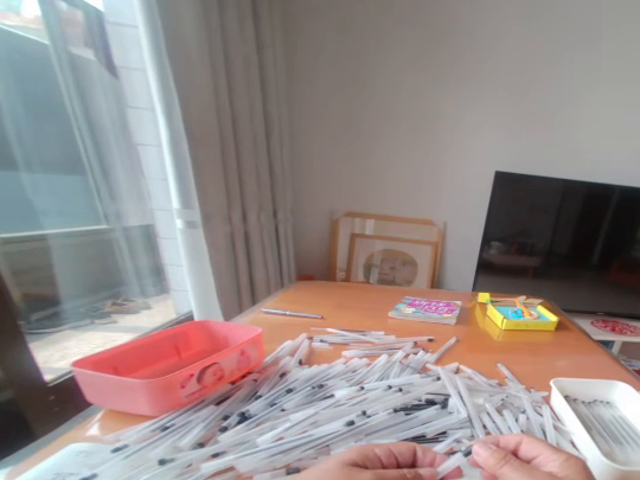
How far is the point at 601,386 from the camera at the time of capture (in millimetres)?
412

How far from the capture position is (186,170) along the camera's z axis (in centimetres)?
121.3

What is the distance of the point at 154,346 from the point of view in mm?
652

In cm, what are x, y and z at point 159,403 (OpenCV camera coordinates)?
(-19.1, 26.1, 49.5)

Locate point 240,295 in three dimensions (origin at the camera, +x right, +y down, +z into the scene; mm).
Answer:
(-245, 239, 1344)

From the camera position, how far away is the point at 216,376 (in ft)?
1.804

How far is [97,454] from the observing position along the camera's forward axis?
43.5 centimetres

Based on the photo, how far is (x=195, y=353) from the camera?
68.2 cm

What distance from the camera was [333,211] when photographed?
1.920 m

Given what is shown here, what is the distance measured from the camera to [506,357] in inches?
24.50

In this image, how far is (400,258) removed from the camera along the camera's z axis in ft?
6.014

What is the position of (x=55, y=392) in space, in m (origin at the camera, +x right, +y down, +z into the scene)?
(-0.594, 0.481, 1.043)
